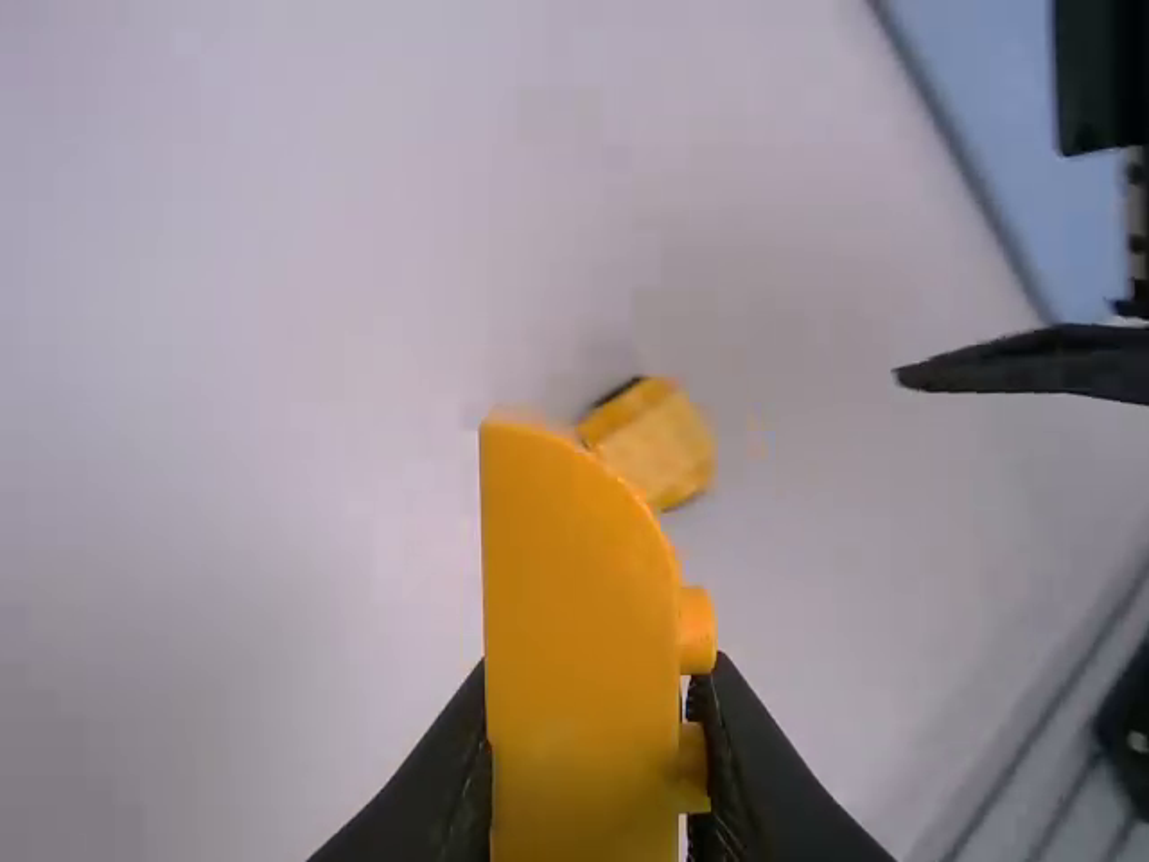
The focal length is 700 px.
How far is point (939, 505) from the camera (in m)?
0.433
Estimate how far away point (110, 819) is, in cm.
22.7
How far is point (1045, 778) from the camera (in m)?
0.395
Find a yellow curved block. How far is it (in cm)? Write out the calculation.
Position in the image: (596, 629)
Edge pixels: (487, 641), (713, 635)
Span in pixels = √((713 − 487)² + (641 − 635)²) = 226 px
Actual span ≈ 2.6 cm
Depth = focal length × actual span / span in pixels = 700 × 2.6 / 226 = 8.1 cm
